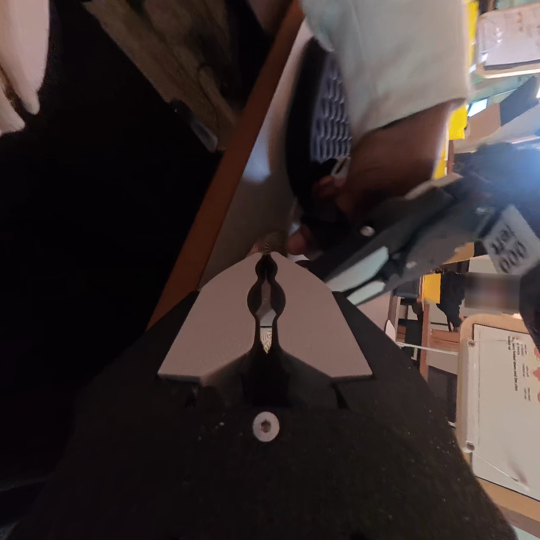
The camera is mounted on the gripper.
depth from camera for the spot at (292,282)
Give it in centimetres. 10.2
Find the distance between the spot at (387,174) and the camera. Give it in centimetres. 13.7
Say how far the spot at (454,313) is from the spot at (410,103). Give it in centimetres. 243.4
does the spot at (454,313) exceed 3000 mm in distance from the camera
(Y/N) N.
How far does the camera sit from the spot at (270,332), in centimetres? 17.4
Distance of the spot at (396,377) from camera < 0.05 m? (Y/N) N.
